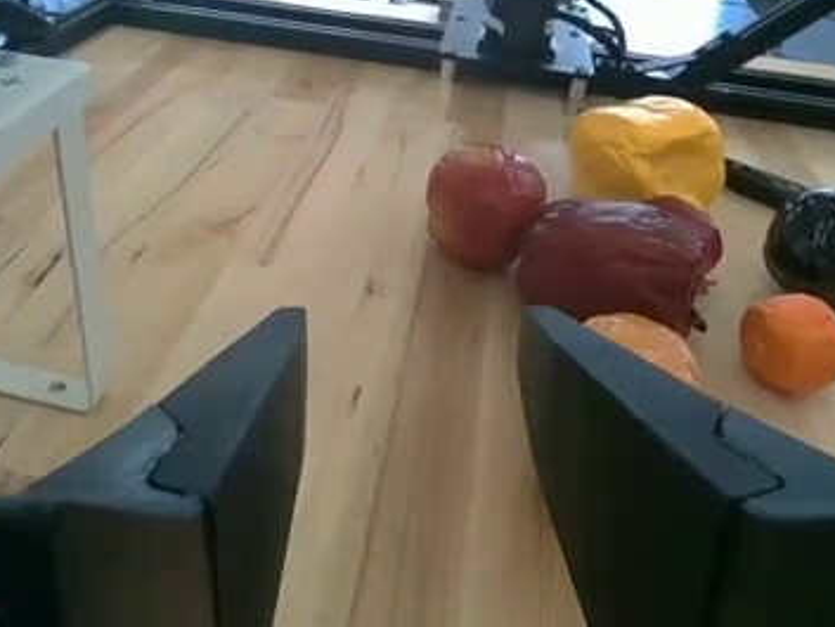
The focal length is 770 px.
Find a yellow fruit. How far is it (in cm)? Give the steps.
Position in the image: (646, 143)
Opposite edges: (570, 141), (723, 157)
Size in the image = √((723 - 570)² + (157 - 141)²) = 154 px
Physical size ≈ 8.3 cm
Distance from the camera = focal length × physical size / size in the image = 770 × 8.3 / 154 = 41.5 cm
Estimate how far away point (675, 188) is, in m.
0.42
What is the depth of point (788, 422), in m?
0.32
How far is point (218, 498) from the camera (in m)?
0.06
